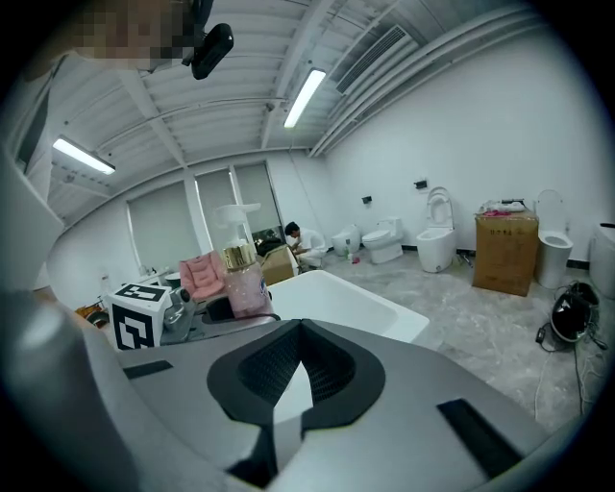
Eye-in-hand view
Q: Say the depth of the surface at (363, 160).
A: About 8.2 ft
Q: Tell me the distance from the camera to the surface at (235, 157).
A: About 8.9 ft
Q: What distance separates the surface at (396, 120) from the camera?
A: About 5.3 ft
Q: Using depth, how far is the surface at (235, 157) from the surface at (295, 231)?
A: About 7.2 ft
